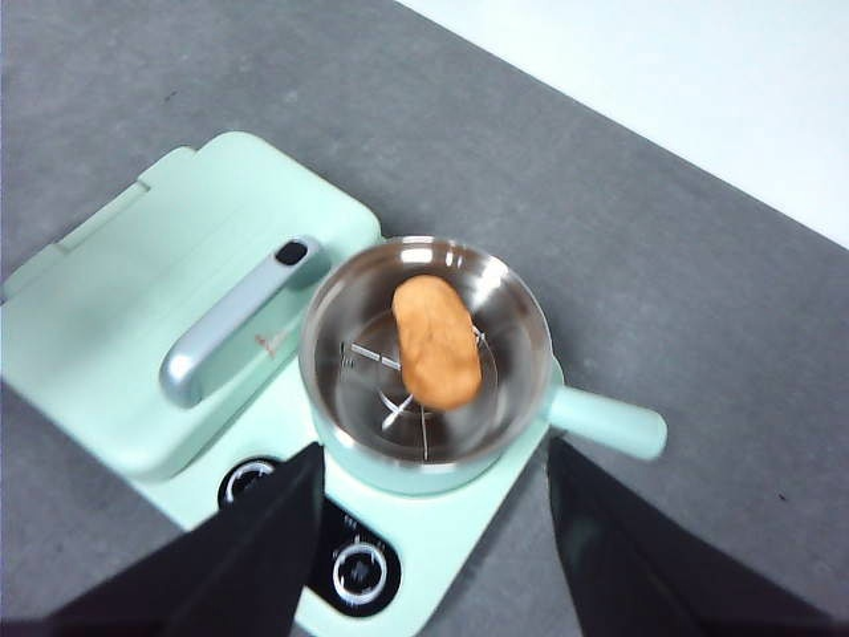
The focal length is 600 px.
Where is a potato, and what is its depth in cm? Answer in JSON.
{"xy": [435, 341], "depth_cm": 36.9}
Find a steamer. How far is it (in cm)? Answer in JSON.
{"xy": [348, 358], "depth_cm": 40.6}
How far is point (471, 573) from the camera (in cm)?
44.1
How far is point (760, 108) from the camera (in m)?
0.581
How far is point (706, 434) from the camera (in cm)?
51.1
